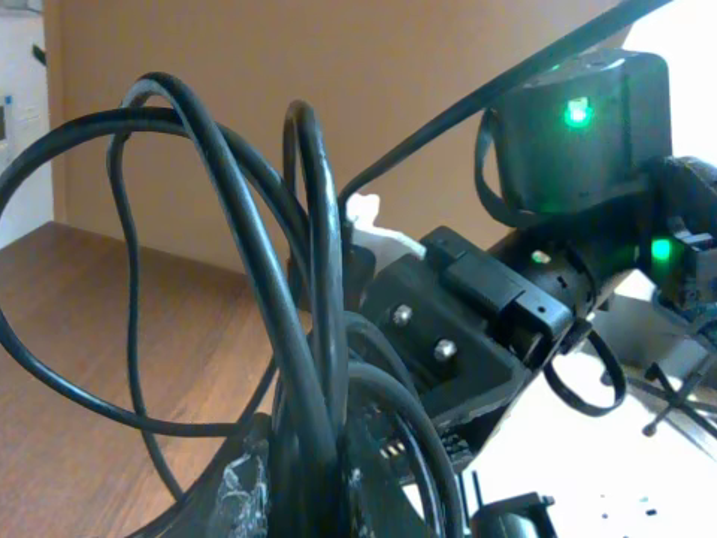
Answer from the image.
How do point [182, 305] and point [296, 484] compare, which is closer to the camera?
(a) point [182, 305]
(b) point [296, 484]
(b) point [296, 484]
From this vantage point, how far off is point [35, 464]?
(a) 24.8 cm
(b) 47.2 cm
(b) 47.2 cm
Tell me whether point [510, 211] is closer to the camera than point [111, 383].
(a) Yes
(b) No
(a) Yes
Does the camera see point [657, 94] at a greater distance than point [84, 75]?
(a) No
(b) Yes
(a) No
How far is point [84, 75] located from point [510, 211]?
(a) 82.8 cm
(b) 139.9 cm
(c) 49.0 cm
(a) 82.8 cm
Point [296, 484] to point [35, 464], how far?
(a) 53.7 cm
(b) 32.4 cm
(a) 53.7 cm
